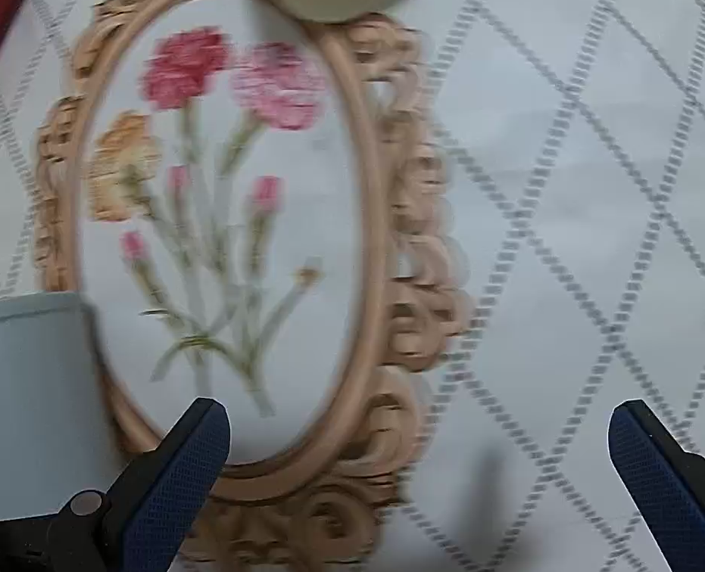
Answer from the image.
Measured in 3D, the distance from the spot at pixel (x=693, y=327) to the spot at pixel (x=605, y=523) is 10.3 cm.
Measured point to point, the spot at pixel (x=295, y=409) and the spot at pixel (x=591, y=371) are 12.7 cm apart.
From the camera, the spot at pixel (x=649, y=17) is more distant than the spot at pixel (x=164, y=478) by 8.9 cm.
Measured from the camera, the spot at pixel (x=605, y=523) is 17.7 cm away.
